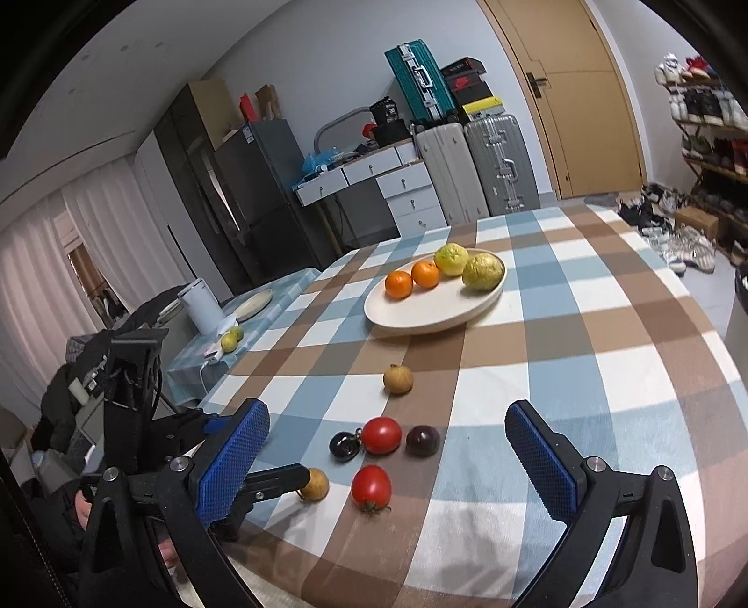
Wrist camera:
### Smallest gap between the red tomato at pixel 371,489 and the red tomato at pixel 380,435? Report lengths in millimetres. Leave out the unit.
21

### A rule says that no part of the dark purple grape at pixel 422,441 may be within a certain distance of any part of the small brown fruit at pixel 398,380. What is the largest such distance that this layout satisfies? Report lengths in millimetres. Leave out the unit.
60

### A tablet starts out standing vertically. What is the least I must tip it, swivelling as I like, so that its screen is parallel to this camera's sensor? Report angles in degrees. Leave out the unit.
25

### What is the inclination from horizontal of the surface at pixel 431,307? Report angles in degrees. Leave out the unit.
0

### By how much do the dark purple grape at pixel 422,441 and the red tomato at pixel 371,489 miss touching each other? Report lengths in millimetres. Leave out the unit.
26

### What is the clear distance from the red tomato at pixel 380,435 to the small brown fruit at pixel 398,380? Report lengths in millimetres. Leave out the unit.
45

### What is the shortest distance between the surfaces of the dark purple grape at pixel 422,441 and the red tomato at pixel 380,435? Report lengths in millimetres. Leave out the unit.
10

